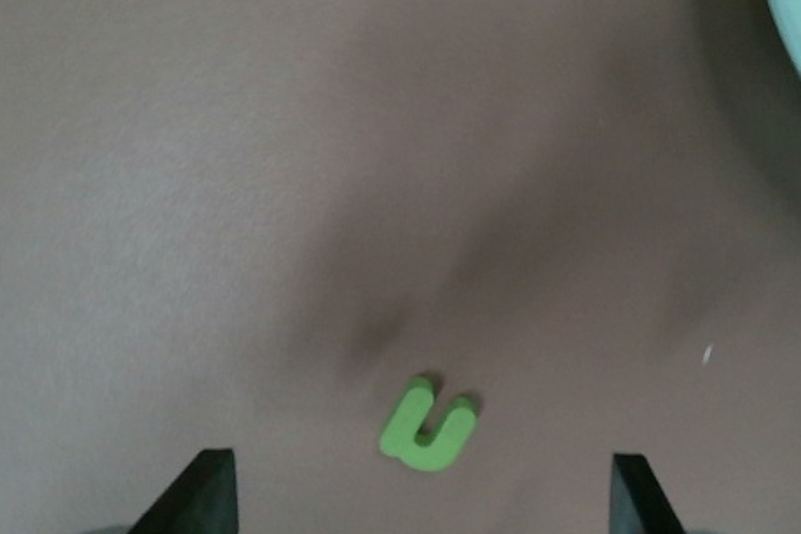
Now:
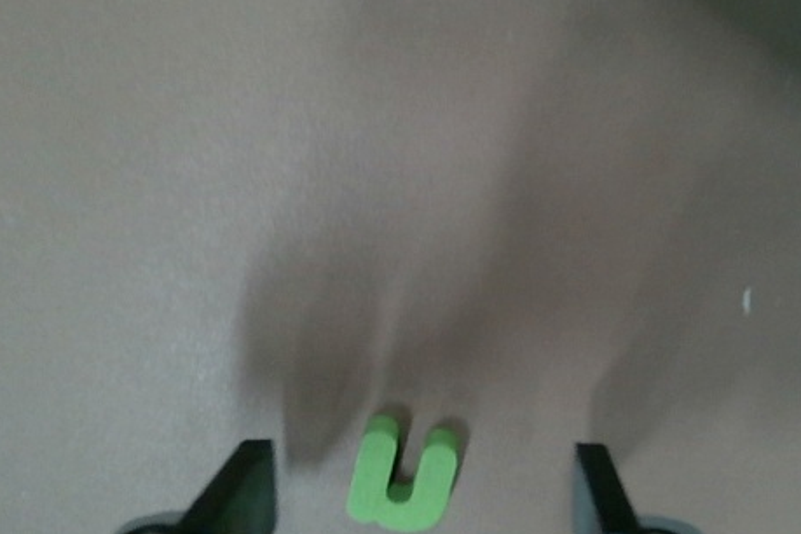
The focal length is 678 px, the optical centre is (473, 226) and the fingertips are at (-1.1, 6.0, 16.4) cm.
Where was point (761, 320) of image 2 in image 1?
[717, 372]
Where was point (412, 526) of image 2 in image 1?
[428, 466]
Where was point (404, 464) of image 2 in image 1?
[428, 416]
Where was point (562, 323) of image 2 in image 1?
[572, 337]
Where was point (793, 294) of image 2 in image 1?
[740, 358]
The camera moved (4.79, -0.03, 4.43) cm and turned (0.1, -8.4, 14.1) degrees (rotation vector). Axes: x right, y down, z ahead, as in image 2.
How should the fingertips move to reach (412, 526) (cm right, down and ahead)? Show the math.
Same point in image 1: (428, 466)
Lens distortion: small
Without the rotation = (428, 466) rotated by (-0.1, 8.4, -14.1) degrees = (587, 461)
Shift in x = 587 - 412 = 175 px
Pixels from centre = 587 - 473 = 114 px
Depth = (focal length · move right - pixels from centre · move ahead) / shift = (678 · 4.79 - 114 · 4.43) / 175 = (3247.62 - 505.02) / 175 = 2742.6 / 175 = 15.7 cm
Right of the camera = (x - centre x) · depth / focal length = (412 - 473) · 15.7 / 678 = -1.4 cm
Down from the camera = (y - centre y) · depth / focal length = (526 - 226) · 15.7 / 678 = 6.9 cm
From the fingertips = (right, down, depth) - fingertips = (-1.4, 6.9, 15.7) - (-1.1, 6.0, 16.4) = (-0.3, 0.9, -0.7) cm
Between the fingers? yes
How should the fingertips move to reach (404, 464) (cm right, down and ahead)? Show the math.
Same point in image 1: (428, 416)
Lens distortion: small
Without the rotation = (428, 416) rotated by (-0.1, 8.4, -14.1) degrees = (575, 411)
Shift in x = 575 - 404 = 171 px
Pixels from centre = 575 - 473 = 102 px
Depth = (focal length · move right - pixels from centre · move ahead) / shift = (678 · 4.79 - 102 · 4.43) / 171 = (3247.62 - 451.86) / 171 = 2795.76 / 171 = 16.3 cm
Right of the camera = (x - centre x) · depth / focal length = (404 - 473) · 16.3 / 678 = -1.7 cm
Down from the camera = (y - centre y) · depth / focal length = (464 - 226) · 16.3 / 678 = 5.7 cm
From the fingertips = (right, down, depth) - fingertips = (-1.7, 5.7, 16.3) - (-1.1, 6.0, 16.4) = (-0.6, -0.3, -0.1) cm
Between the fingers? yes
